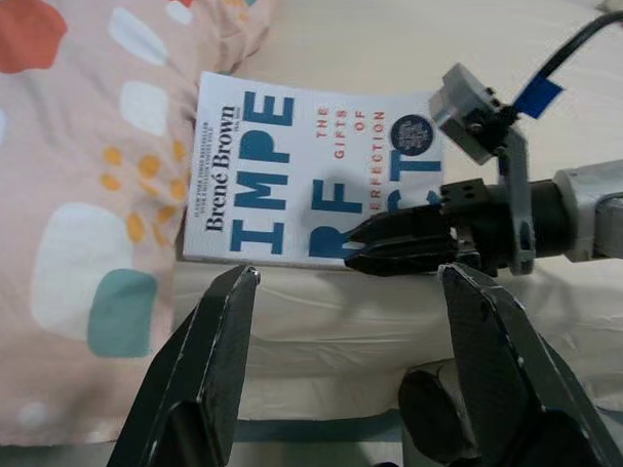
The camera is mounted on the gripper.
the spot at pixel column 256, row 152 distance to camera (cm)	33.6
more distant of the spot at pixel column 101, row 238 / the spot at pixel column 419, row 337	spot at pixel column 419, row 337
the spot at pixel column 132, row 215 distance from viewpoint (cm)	24.0
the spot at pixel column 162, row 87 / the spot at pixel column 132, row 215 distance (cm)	10.3
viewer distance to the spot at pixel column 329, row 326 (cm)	32.1
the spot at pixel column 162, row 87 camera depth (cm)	29.0
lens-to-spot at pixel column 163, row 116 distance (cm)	28.1
